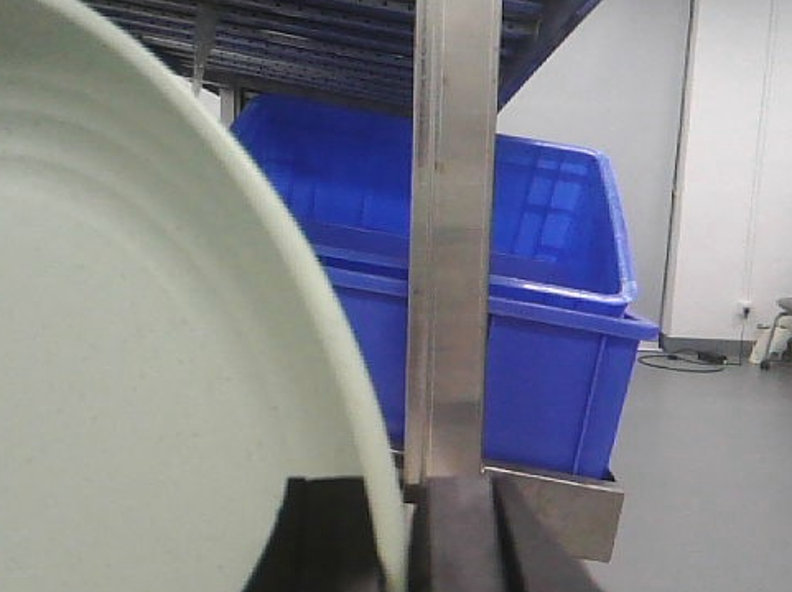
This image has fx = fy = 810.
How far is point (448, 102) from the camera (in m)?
0.616
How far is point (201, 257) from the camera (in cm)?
14.2
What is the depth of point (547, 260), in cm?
99.3
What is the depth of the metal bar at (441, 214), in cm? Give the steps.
Physical size ≈ 5.9 cm
Endpoints: (412, 214), (489, 216)
Size in the image = √((489 - 412)² + (216 - 214)²) = 77 px
Depth = focal length × physical size / size in the image = 810 × 5.9 / 77 = 62.1 cm
